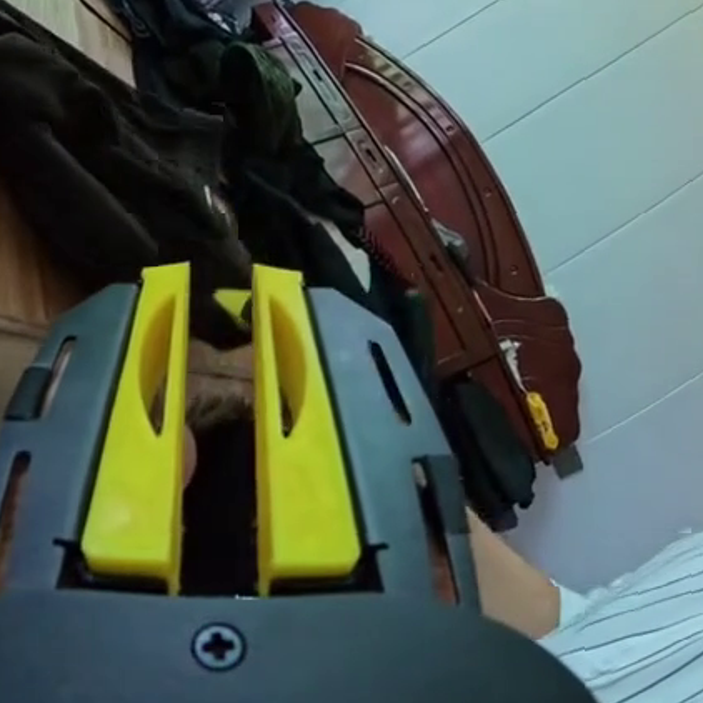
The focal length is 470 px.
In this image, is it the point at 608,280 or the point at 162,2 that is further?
the point at 608,280

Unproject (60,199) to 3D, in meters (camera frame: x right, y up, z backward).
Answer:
(-0.237, 0.124, -0.319)

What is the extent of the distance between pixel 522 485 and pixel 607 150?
1388 millimetres

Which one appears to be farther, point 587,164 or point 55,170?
point 587,164

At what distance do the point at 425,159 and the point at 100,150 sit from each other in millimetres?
1788

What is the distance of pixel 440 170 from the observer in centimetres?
191.0

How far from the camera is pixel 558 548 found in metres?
1.725

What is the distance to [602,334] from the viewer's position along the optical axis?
1735 mm

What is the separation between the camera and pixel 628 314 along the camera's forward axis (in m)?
1.705

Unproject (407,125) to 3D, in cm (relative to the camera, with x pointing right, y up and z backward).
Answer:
(29.1, 99.2, -197.1)

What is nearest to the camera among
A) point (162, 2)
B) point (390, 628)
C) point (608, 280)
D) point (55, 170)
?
point (390, 628)

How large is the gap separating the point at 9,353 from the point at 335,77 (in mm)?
2111

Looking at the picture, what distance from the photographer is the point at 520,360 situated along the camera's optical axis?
1.699 meters

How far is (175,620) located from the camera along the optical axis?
0.051m

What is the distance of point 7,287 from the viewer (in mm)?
286

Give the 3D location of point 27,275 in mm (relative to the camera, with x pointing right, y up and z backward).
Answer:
(-258, 56, -311)

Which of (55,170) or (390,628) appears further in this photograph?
(55,170)

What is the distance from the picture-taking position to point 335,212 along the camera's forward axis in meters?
1.265

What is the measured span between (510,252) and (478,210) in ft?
0.703

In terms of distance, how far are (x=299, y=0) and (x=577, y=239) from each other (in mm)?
2133

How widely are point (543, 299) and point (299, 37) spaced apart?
5.641 ft

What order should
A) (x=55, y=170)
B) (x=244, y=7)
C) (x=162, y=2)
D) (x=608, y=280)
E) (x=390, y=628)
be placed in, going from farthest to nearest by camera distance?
1. (x=244, y=7)
2. (x=608, y=280)
3. (x=162, y=2)
4. (x=55, y=170)
5. (x=390, y=628)

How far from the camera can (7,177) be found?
0.311m
